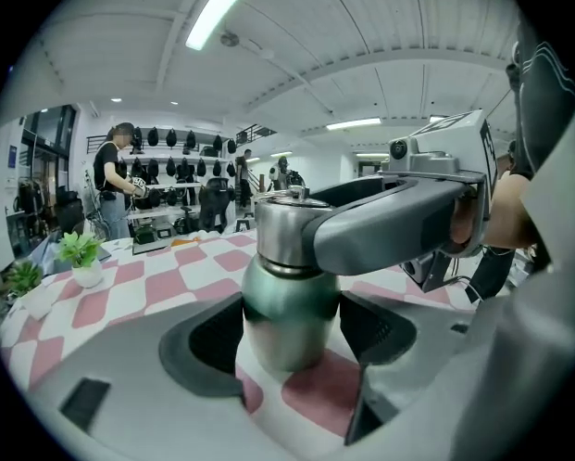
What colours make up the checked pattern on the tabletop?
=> Pinkish red and white
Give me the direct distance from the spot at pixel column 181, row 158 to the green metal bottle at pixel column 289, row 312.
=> 2.36 m
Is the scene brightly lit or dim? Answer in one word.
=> Bright
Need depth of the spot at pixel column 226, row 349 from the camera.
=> 0.08 m
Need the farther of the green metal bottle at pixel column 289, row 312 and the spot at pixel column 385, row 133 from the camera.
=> the spot at pixel column 385, row 133
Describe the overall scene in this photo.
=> A gripper's jaws are around a metallic green container with a silver top, above a table with a checked covering. Potted plants sit at the left side of the table. Behind it is a large white room with ceiling lights, people, and shelves holding rows of dark items.
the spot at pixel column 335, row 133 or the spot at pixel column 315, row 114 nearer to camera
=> the spot at pixel column 315, row 114
